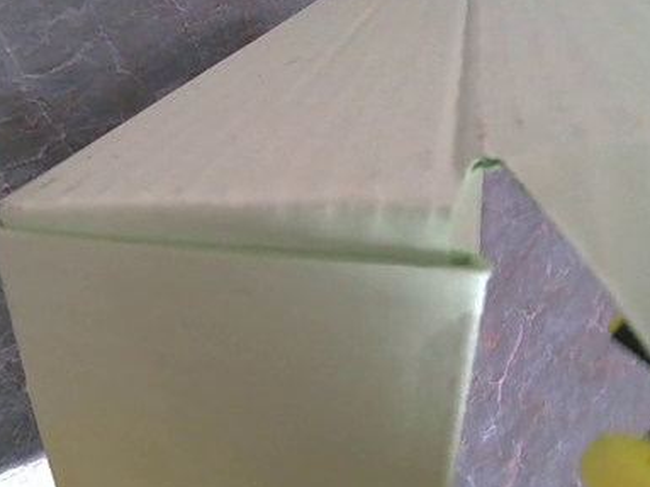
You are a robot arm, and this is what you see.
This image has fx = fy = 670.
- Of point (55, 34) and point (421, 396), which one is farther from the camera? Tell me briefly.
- point (55, 34)
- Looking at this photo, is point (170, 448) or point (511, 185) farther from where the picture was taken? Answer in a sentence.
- I think point (511, 185).
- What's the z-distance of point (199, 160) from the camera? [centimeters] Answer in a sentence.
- It's roughly 6.6 cm from the lens.
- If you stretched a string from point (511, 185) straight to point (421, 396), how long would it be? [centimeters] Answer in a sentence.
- The distance is about 27.1 cm.
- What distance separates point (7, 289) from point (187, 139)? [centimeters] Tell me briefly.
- Just about 2.6 cm.
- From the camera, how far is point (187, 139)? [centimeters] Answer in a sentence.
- It's 7.4 cm away.
